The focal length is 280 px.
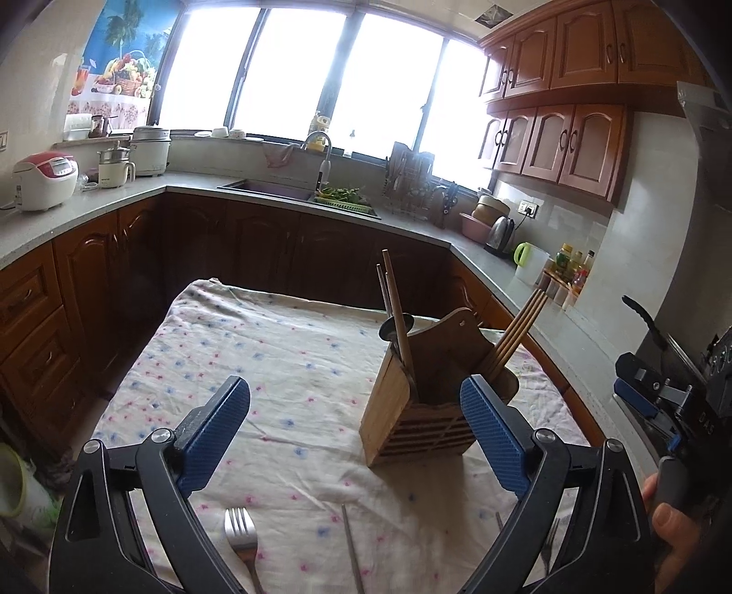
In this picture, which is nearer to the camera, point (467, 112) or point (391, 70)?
point (391, 70)

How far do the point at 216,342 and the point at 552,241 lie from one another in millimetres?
1566

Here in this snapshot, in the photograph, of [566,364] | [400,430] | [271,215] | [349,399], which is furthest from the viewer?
[271,215]

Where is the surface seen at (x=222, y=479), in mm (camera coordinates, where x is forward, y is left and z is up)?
(221, 130, -181)

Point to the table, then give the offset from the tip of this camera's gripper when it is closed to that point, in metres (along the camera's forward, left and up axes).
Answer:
[292, 338], offset (0.324, 0.097, -0.029)

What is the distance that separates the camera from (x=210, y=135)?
1.461 meters

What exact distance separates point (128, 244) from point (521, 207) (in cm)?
214.1

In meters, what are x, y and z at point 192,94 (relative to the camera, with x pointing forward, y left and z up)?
(1.403, 1.168, 1.507)

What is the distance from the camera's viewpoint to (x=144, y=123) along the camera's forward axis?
133.9 cm

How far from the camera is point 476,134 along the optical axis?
161.4cm

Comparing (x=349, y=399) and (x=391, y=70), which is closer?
(x=349, y=399)

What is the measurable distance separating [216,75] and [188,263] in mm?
1436

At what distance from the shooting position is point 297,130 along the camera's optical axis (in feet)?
5.404

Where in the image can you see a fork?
(242,537)

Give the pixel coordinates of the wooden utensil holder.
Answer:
(421, 411)

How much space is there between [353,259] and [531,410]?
102.7cm

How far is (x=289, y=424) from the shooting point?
1.017 feet

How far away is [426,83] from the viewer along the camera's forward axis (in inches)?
59.06

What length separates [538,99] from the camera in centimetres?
87.2

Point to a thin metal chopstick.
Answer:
[352, 548]

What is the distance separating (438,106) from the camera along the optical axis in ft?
5.195
